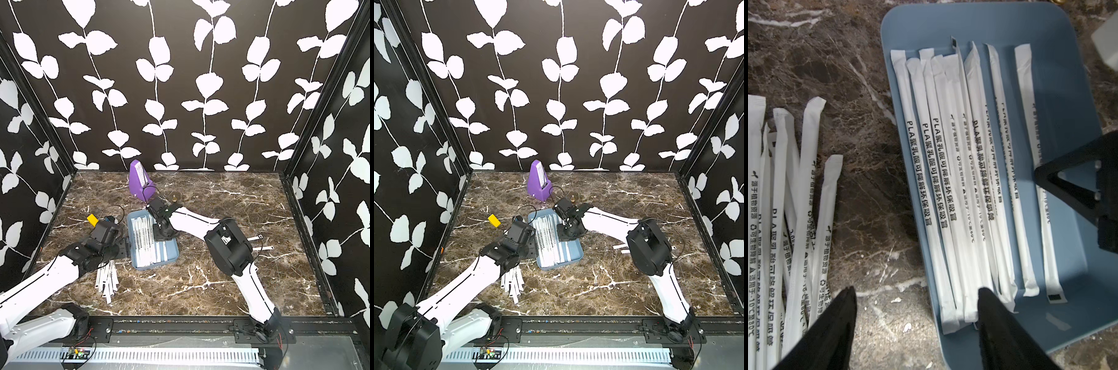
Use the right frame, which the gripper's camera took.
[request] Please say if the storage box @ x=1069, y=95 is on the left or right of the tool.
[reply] Right
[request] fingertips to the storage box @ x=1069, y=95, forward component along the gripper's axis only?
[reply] 6.2in
